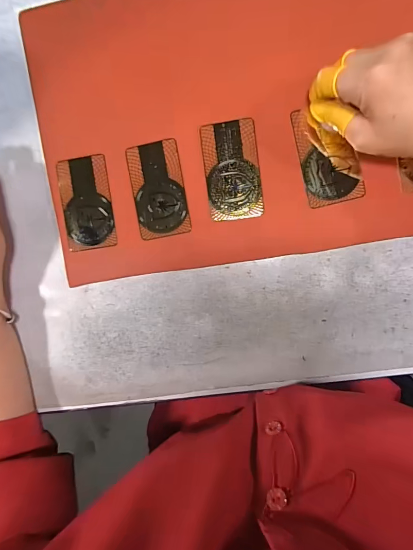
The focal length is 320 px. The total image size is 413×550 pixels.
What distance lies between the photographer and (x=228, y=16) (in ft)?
0.99

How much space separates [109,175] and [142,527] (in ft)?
0.89

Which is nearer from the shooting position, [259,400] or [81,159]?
[259,400]

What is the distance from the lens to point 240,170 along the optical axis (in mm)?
286

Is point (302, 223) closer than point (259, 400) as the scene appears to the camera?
No

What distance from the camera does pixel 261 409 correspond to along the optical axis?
245mm

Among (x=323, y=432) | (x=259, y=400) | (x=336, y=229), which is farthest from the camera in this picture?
(x=336, y=229)

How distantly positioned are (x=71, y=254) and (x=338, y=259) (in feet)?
0.83

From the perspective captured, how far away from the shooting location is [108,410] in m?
1.22

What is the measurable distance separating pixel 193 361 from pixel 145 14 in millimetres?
321

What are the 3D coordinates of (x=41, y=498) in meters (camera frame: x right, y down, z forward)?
(-0.150, 0.204, 0.280)

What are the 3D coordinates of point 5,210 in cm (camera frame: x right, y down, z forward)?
(-20.4, -6.5, 32.4)

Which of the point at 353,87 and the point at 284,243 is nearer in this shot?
the point at 353,87

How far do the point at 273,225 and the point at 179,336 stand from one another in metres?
0.14

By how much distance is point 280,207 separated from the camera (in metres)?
0.28

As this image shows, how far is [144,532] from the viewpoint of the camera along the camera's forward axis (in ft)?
0.56

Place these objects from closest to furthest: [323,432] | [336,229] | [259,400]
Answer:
[323,432] → [259,400] → [336,229]

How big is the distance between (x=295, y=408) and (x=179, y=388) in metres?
0.12

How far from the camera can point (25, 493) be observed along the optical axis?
27.0 centimetres

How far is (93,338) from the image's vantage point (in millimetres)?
316

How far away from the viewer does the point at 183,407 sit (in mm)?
401

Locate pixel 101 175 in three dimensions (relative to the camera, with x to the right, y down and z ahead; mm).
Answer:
(-98, -93, 300)

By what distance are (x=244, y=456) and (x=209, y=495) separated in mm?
38
